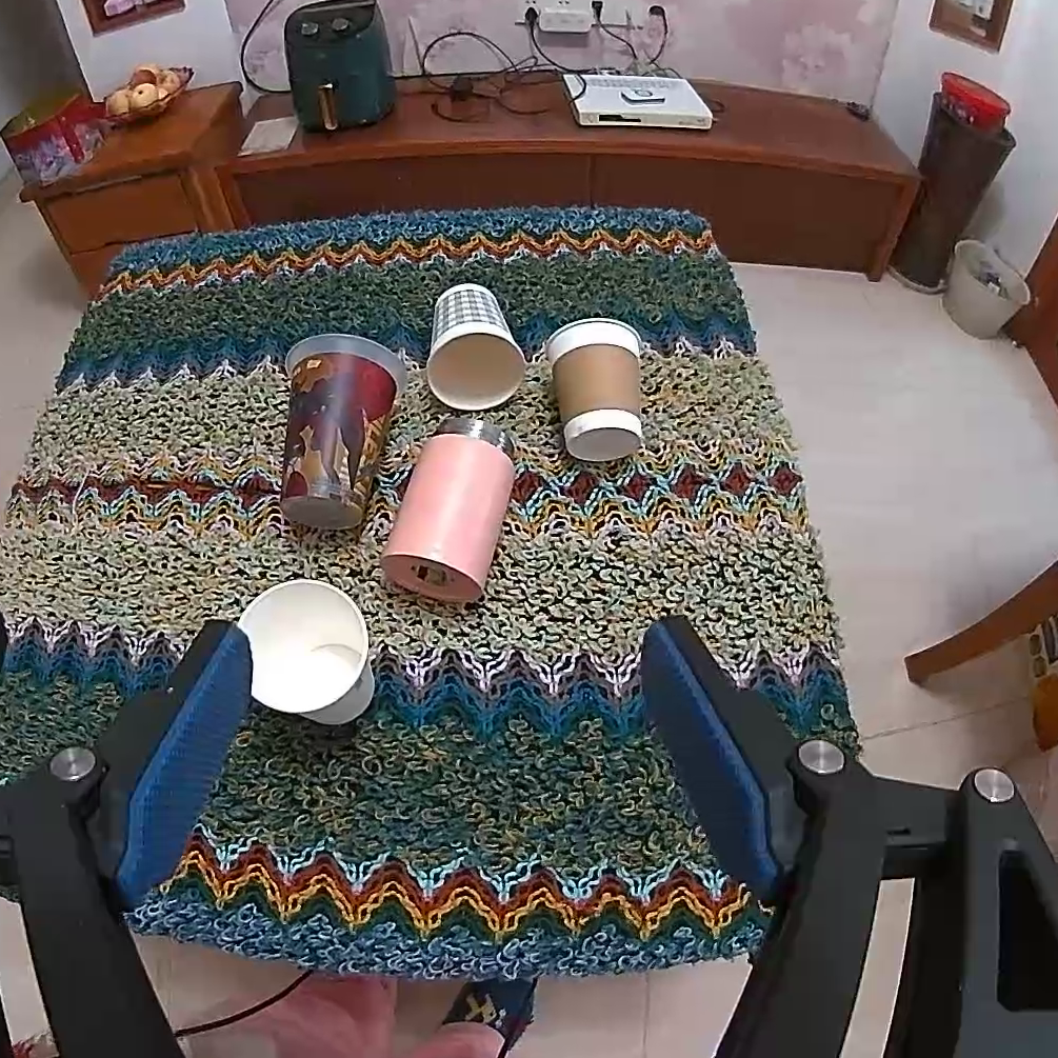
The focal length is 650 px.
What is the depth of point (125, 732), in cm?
8.0
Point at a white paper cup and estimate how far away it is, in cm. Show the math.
Pixel: (477, 365)
Edge pixels: (432, 342), (523, 354)
Size in pixels = √((523 - 432)² + (354 - 342)²) = 92 px
True size ≈ 6.5 cm
Distance from the camera = focal length × true size / size in pixels = 650 × 6.5 / 92 = 45.9 cm
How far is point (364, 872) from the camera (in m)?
0.32
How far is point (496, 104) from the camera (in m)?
1.39
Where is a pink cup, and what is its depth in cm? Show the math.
Pixel: (447, 527)
Edge pixels: (426, 596), (478, 419)
Size in pixels = √((478 - 426)² + (596 - 419)²) = 184 px
True size ≈ 11.5 cm
Distance from the camera = focal length × true size / size in pixels = 650 × 11.5 / 184 = 40.6 cm
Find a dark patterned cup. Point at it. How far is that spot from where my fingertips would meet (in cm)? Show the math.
Where the fingertips would meet: at (454, 635), depth ≈ 12.9 cm
Dark patterned cup: at (342, 380), depth ≈ 42.2 cm
Forward = object depth - fingertip depth = 42.2 - 12.9 = 29.3 cm
Right of the fingertips ≈ -7.1 cm
Down from the fingertips ≈ -8.6 cm
Straight-line distance = √(forward² + right² + down²) = √(29.3² + (-7.1)² + (-8.6)²) = 31.4 cm
